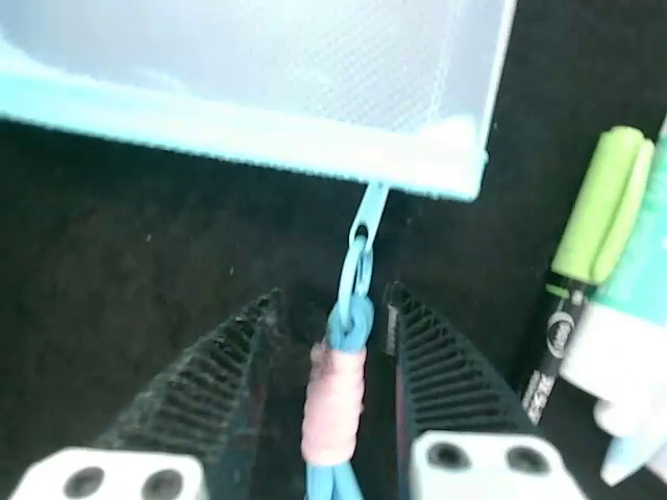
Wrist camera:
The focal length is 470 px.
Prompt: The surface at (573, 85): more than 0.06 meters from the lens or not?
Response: yes

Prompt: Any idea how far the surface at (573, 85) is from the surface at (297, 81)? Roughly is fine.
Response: 0.08 meters

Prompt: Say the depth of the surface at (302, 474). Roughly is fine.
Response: Roughly 0.14 meters from the viewpoint.

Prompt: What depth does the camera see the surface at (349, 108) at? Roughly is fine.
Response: The camera is 0.13 meters from the surface at (349, 108).

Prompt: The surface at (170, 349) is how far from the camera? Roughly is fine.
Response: Estimated at 0.13 meters.

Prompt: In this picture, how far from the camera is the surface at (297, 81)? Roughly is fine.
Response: Somewhere near 0.12 meters.

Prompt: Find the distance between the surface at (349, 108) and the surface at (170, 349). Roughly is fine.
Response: The distance is about 0.08 meters.

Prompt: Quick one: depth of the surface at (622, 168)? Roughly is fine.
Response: It's roughly 0.13 meters from the lens.

